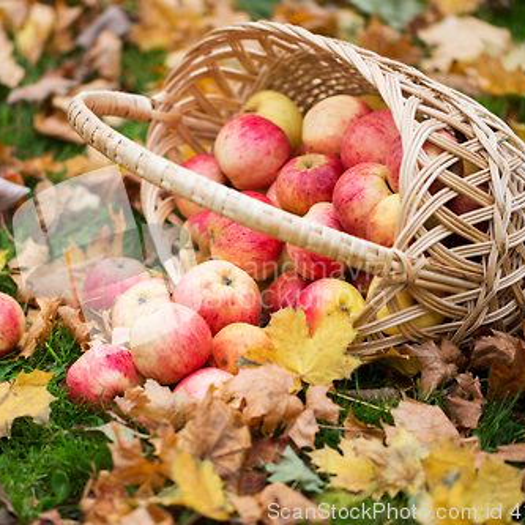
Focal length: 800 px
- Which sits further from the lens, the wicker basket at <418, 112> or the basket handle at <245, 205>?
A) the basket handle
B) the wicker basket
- B
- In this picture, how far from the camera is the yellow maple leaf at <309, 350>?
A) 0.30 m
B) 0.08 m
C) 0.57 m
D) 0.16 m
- C
